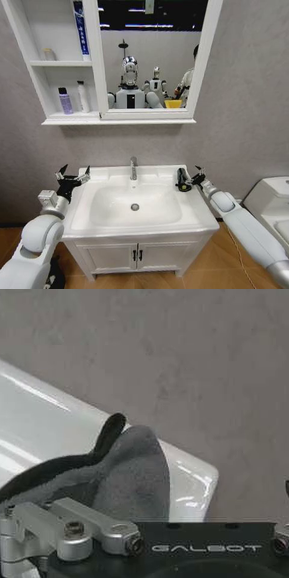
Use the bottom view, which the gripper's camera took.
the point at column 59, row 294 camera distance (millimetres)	326
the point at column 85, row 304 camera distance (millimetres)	324
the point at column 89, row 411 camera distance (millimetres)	344
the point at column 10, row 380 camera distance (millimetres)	341
